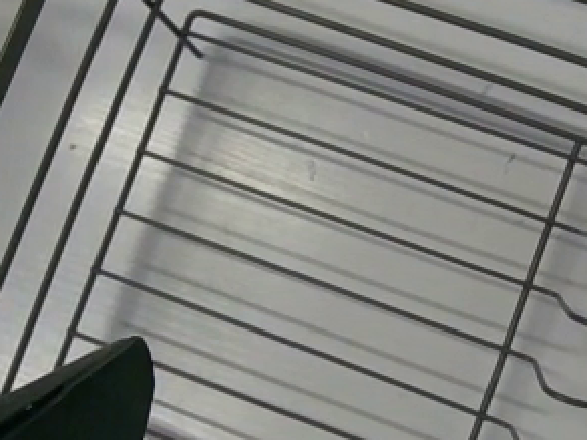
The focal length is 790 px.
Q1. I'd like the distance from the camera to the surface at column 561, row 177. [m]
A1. 0.363

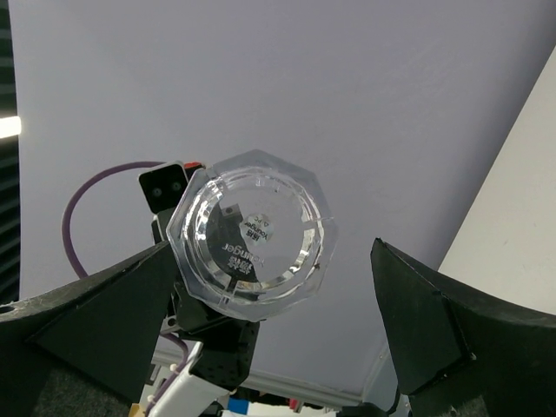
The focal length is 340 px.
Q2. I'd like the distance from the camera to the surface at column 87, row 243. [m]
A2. 0.745

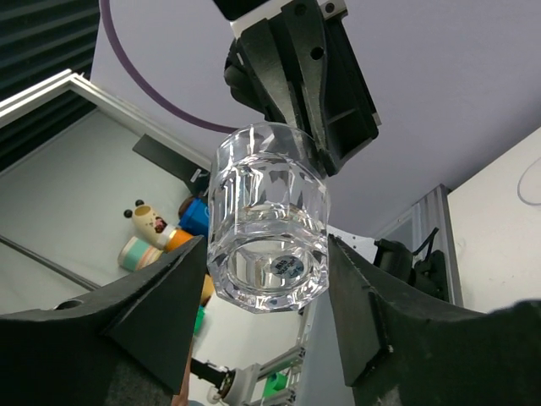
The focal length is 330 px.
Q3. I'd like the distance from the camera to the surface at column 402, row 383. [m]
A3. 0.063

